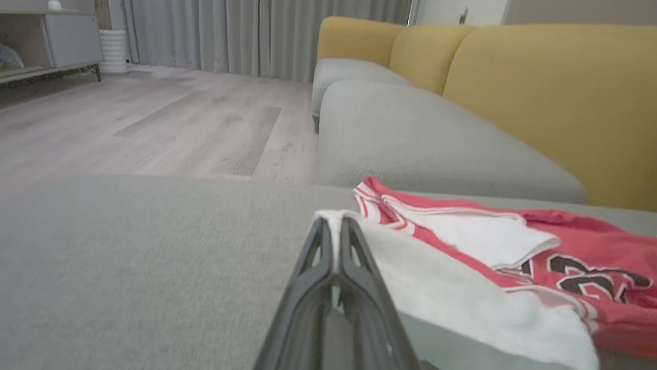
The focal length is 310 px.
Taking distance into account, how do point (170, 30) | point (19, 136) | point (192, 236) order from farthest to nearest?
1. point (170, 30)
2. point (19, 136)
3. point (192, 236)

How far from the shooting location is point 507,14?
158.3 cm

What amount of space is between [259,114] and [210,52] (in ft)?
5.852

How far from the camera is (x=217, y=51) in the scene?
3.354 metres

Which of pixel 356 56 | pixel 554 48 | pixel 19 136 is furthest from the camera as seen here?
pixel 356 56

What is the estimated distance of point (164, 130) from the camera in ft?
5.281

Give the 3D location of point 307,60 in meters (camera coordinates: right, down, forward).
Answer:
(-0.226, -1.356, 3.421)

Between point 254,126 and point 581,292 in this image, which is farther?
point 254,126

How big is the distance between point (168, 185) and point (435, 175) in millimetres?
450

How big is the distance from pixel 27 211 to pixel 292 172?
1018 millimetres

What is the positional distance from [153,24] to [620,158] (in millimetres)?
3902

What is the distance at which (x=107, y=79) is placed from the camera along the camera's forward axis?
2557 millimetres

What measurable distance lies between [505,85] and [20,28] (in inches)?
105.81

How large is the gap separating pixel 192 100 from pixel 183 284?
223.6 cm

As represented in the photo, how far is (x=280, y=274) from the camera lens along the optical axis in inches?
9.42

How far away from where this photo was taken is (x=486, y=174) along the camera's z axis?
59.9 centimetres

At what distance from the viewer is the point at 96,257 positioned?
24.4 cm

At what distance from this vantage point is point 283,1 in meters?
3.178

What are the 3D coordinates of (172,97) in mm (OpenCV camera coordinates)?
(-1109, -620, 2217)

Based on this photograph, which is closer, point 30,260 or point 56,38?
point 30,260

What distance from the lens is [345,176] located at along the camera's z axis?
1.991 ft

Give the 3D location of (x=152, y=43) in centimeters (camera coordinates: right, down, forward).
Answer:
(-185.5, -149.6, 328.7)
